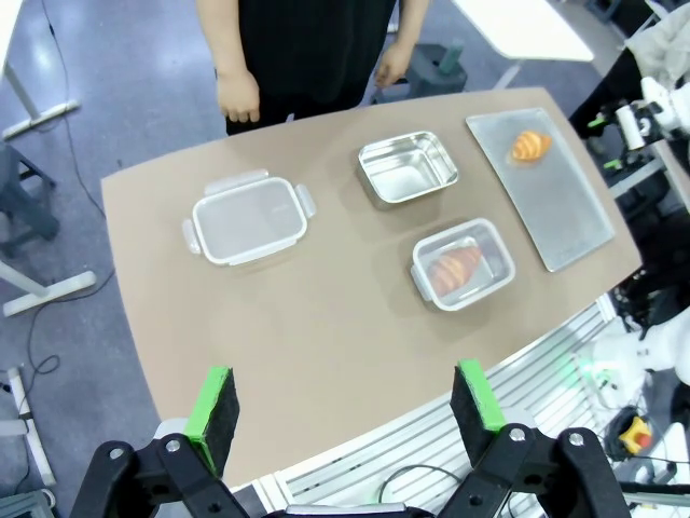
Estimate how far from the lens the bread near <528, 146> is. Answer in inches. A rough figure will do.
33 inches
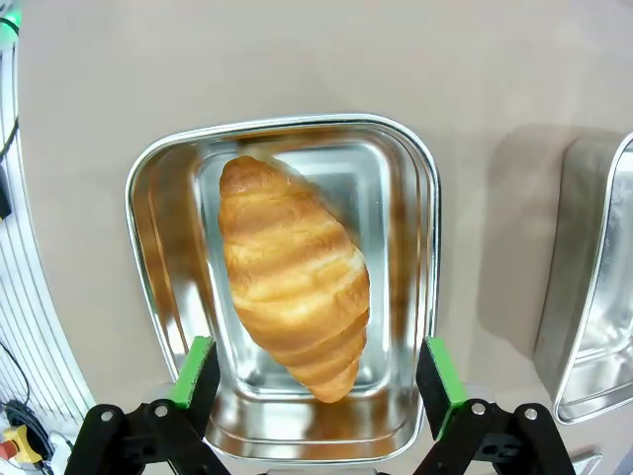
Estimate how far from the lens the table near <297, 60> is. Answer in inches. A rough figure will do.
6 inches
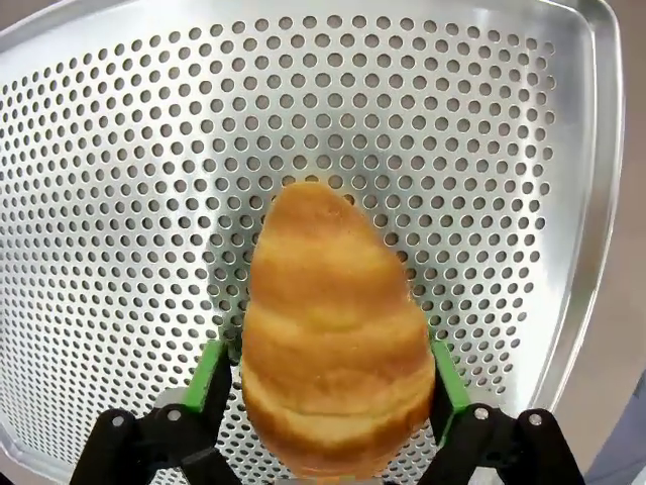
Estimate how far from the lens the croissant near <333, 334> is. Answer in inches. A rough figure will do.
4 inches
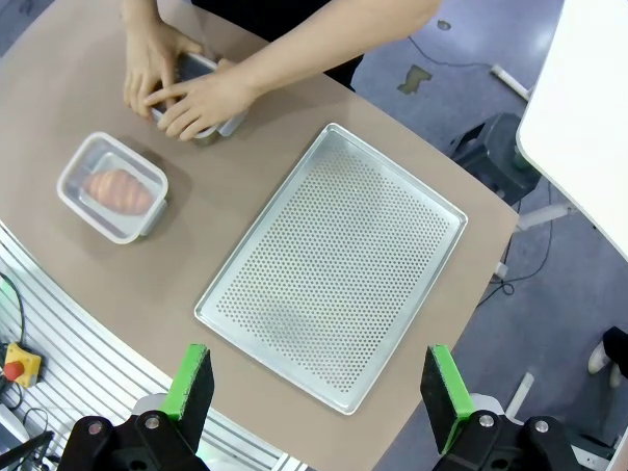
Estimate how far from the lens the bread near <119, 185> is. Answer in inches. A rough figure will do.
22 inches
